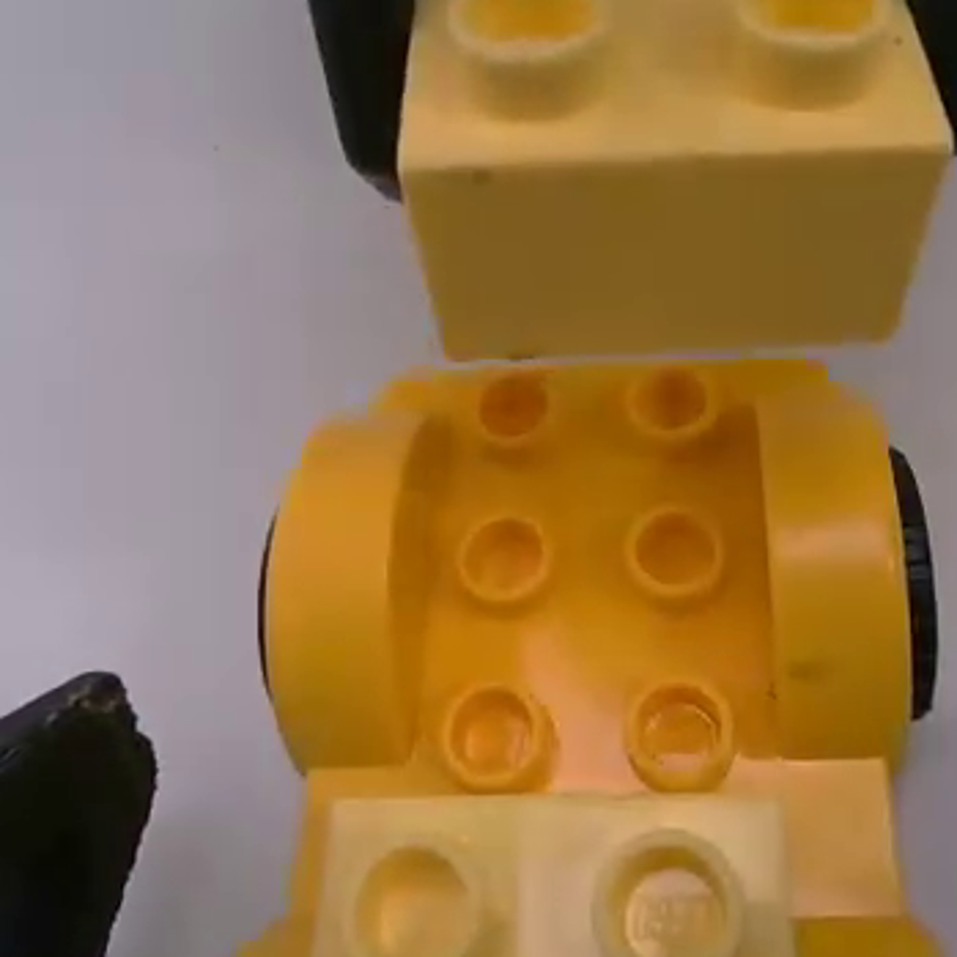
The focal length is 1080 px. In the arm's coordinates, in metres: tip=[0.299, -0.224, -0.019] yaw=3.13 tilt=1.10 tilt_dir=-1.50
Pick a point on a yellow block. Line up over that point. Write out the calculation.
Yellow block: at (664, 242)
Spot straight below the gripper: (637, 736)
Error right in the picture ≈ 0.009 m
Error up in the picture ≈ 0.017 m
Picture right, in the arm's axes = (cos(yaw), sin(yaw)) = (cos(3.13), sin(3.13)) = (-1.000, 0.012)
Picture up, in the arm's axes = (-sin(yaw), cos(yaw)) = (-0.012, -1.000)
Move = error right · picture right + error up · picture up = 0.009 · (-1.000, 0.012) + 0.017 · (-0.012, -1.000) = (-0.009, -0.017) m
Target = tip + move = (0.299, -0.224) + (-0.009, -0.017) = (0.290, -0.241) m
Length of the move = √((-0.009)² + (-0.017)²) = 0.019 m
Lined up before moving (within 0.02 m)? 0.019 < 0.02, so yes
